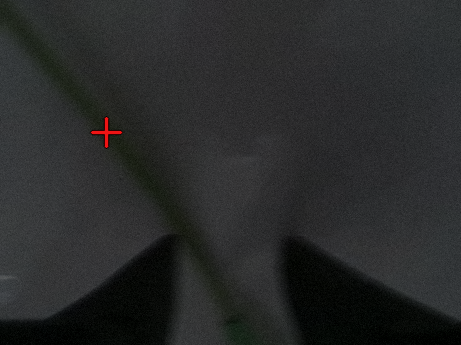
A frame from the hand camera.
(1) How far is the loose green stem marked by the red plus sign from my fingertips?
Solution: 51 millimetres.
